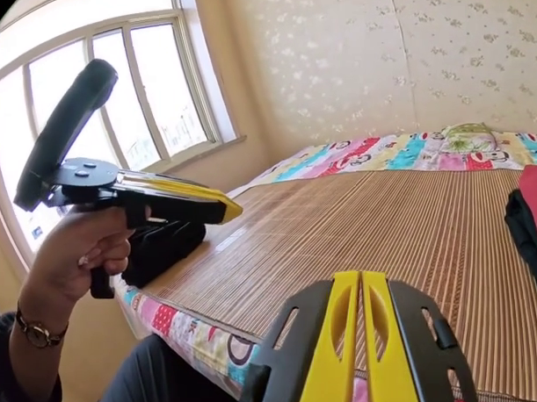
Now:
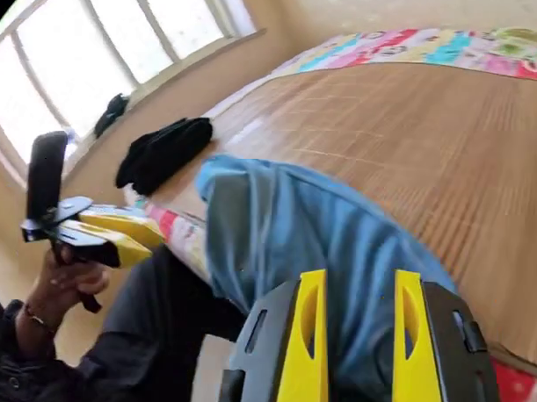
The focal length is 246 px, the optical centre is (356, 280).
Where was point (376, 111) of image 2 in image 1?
[355, 217]
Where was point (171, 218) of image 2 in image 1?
[169, 313]
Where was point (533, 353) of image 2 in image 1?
[534, 394]
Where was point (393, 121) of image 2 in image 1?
[372, 225]
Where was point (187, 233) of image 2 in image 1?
[189, 328]
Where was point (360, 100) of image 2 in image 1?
[340, 208]
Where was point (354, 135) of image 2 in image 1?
[340, 240]
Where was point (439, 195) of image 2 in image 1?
[424, 284]
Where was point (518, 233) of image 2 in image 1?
[496, 303]
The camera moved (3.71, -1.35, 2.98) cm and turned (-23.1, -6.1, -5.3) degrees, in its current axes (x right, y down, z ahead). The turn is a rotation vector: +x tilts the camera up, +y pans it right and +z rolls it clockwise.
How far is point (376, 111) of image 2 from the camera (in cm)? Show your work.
In image 1: (355, 217)
Lens distortion: too large to triangulate
Depth by eye ≈ 42.7 cm
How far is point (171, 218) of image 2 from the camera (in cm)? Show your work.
In image 1: (169, 313)
Lens distortion: too large to triangulate
Depth by eye ≈ 40.9 cm
